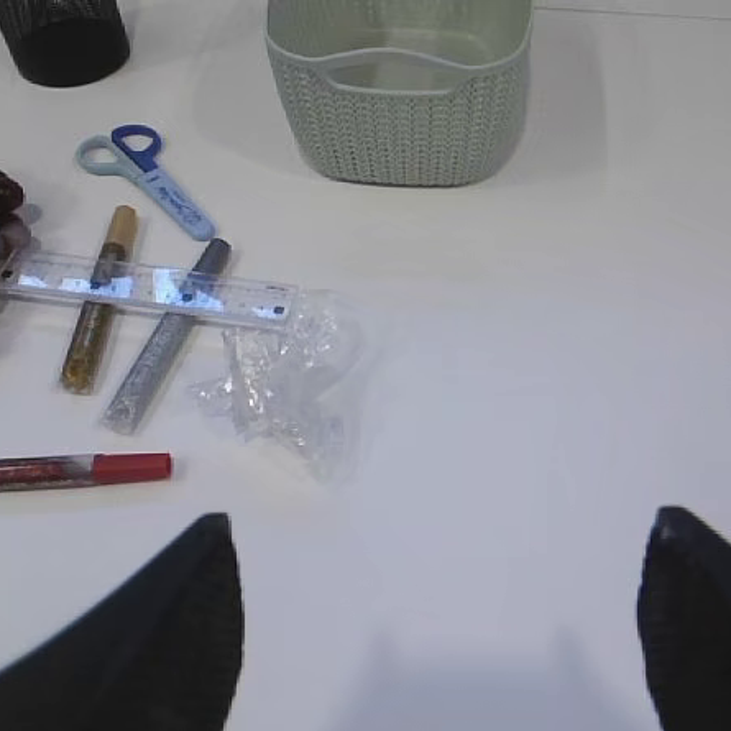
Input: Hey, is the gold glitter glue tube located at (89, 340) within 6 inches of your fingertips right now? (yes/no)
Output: no
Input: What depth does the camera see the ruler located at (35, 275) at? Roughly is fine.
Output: ~17 inches
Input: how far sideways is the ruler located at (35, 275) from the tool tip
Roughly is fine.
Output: left: 8 inches
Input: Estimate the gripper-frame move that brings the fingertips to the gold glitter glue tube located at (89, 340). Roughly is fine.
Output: left: 7 inches, down: 4 inches and forward: 11 inches
